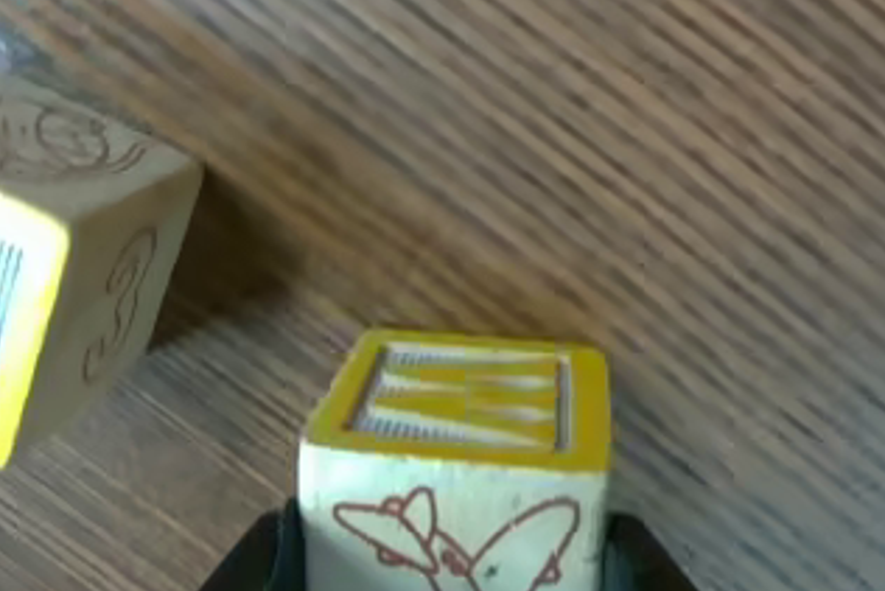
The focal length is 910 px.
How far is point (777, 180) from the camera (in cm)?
10.1
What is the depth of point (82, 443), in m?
0.12
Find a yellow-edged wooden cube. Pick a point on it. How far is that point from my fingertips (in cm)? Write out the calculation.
Where the fingertips would meet: pixel (454, 560), depth ≈ 9.5 cm
Yellow-edged wooden cube: pixel (455, 441), depth ≈ 8.8 cm
Forward = object depth − fingertip depth = 8.8 − 9.5 = -0.7 cm
Right of the fingertips ≈ 0.0 cm
Down from the fingertips ≈ -1.4 cm
Distance = √(forward² + right² + down²) = √((-0.7)² + 0.0² + (-1.4)²) = 1.6 cm
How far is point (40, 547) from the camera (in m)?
0.13
